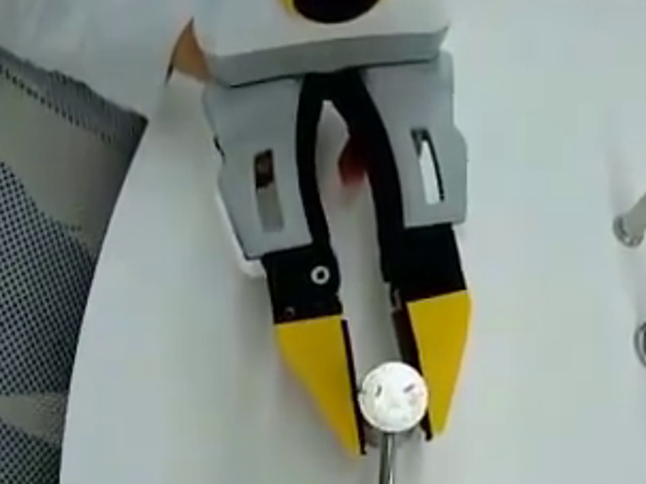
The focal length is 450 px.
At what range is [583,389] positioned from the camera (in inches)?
6.59

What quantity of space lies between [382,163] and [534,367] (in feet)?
0.359

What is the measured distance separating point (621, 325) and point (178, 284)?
0.701 ft

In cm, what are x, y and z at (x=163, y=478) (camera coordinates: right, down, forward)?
(-7.2, 9.9, 16.8)

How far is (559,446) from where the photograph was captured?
15.8 cm

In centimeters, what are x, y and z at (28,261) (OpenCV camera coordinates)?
(-16.6, 0.2, 21.6)

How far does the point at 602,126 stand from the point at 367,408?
23.2 cm

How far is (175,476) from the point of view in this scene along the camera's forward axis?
0.551ft

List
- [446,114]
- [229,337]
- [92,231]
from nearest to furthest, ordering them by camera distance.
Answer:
[446,114] → [229,337] → [92,231]

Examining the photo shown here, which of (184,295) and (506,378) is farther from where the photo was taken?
(184,295)

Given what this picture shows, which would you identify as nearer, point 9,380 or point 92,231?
point 9,380

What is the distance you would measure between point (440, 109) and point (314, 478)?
14.7 cm

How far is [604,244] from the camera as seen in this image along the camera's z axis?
199 millimetres

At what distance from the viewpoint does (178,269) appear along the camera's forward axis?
21.3cm

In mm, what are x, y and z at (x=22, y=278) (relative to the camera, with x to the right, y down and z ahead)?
(-168, 11, 212)

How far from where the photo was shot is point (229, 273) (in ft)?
0.685

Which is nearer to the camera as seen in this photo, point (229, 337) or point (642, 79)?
point (229, 337)

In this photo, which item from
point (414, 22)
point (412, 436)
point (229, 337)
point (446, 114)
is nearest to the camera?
point (414, 22)

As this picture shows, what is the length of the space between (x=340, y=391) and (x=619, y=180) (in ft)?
0.659

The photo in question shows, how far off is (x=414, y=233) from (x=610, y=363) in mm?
120

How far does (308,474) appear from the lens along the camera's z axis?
0.164 meters

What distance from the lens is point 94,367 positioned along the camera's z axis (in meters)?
0.195

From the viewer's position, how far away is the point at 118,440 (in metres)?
0.177
